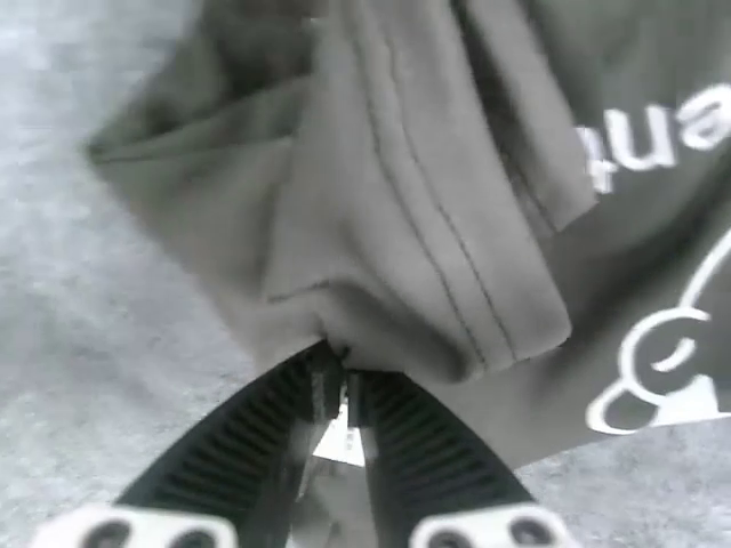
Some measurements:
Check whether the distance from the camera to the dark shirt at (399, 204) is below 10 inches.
yes
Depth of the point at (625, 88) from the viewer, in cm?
11.3
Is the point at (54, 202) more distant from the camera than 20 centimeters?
no
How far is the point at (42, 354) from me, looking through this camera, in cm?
16.5
